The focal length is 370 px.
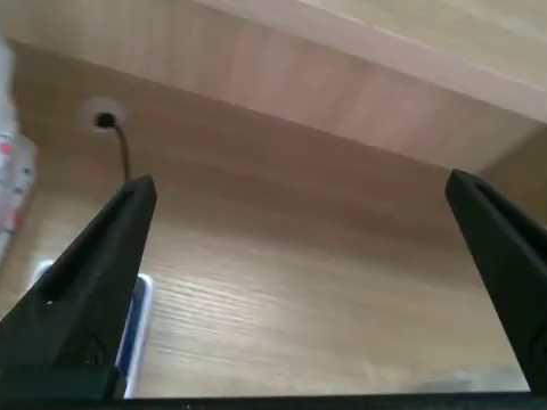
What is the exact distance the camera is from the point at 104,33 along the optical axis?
0.379m

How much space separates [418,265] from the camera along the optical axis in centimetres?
44.6

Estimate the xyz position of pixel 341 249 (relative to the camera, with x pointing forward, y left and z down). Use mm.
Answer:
(421, -76, 50)

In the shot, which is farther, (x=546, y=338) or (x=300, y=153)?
(x=300, y=153)

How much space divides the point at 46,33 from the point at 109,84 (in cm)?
7.7

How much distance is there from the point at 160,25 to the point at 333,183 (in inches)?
10.02

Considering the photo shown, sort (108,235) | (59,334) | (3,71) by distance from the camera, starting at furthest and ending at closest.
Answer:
1. (3,71)
2. (108,235)
3. (59,334)

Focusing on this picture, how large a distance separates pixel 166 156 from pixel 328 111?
0.644 feet

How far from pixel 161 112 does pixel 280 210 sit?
175mm

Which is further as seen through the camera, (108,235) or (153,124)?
(153,124)

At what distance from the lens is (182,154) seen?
16.08 inches

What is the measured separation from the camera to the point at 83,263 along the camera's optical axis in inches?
3.37

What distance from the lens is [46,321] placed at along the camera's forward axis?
0.230 feet

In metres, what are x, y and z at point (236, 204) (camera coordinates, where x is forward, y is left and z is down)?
(0.404, 0.040, -0.001)

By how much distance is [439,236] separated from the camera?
18.70 inches

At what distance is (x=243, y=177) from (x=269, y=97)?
0.100 m

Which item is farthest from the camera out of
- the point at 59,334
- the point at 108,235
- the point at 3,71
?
the point at 3,71

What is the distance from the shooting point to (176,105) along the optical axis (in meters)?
0.429

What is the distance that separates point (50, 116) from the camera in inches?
15.08

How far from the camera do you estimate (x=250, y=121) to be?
45.3cm

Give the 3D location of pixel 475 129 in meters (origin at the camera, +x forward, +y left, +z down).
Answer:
(0.447, -0.242, -0.091)

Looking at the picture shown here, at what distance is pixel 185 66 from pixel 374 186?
26.7 centimetres
